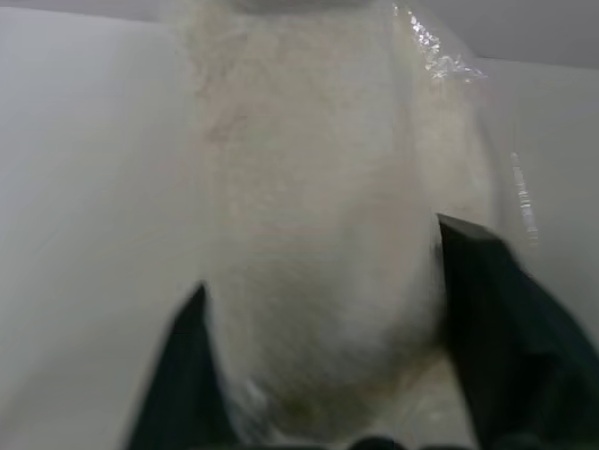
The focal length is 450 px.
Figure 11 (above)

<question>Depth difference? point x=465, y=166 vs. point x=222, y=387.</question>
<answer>In this image, point x=465, y=166 is behind point x=222, y=387 by roughly 37 millimeters.</answer>
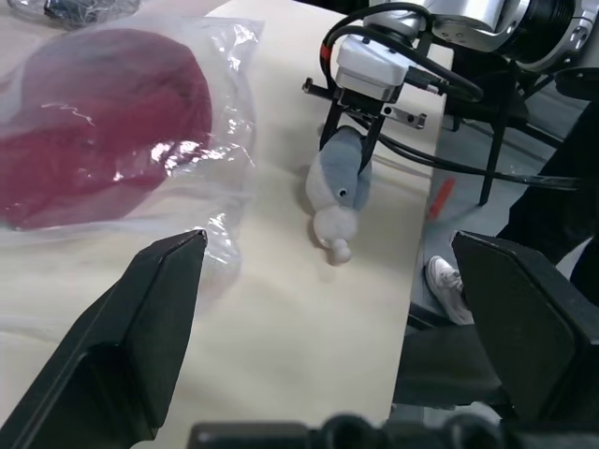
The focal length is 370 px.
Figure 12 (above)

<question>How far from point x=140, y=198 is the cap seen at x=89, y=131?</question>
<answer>From the cap seen at x=89, y=131 to point x=140, y=198 it is 69 millimeters.</answer>
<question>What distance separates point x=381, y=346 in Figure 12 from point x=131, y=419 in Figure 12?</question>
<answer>Measured in 3D, the distance from point x=381, y=346 in Figure 12 to point x=131, y=419 in Figure 12 is 216 millimeters.</answer>
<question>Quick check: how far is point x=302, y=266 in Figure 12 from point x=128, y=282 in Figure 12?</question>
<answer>The distance of point x=302, y=266 in Figure 12 from point x=128, y=282 in Figure 12 is about 224 millimeters.</answer>
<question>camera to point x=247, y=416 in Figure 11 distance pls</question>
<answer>Point x=247, y=416 in Figure 11 is at a depth of 66 millimeters.</answer>
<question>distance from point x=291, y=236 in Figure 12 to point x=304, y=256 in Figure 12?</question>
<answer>The distance of point x=291, y=236 in Figure 12 from point x=304, y=256 in Figure 12 is about 22 millimeters.</answer>
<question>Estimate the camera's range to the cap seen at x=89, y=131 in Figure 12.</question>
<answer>Relative to the camera, the cap seen at x=89, y=131 in Figure 12 sits at a depth of 294 millimeters.</answer>
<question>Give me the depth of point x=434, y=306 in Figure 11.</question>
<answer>The camera is separated from point x=434, y=306 in Figure 11 by 76 millimeters.</answer>
